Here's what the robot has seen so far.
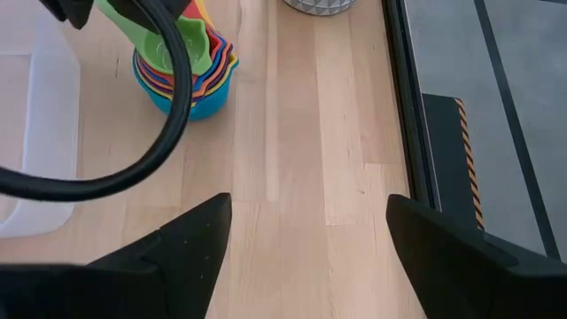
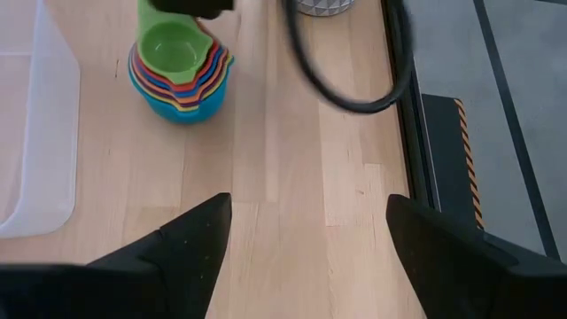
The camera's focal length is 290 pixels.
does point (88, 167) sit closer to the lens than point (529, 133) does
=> yes
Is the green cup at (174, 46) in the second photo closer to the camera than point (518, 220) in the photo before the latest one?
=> yes
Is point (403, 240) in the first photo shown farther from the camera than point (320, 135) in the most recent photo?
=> no
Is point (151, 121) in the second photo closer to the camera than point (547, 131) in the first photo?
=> yes
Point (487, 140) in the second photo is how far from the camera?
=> approximately 139.9 cm
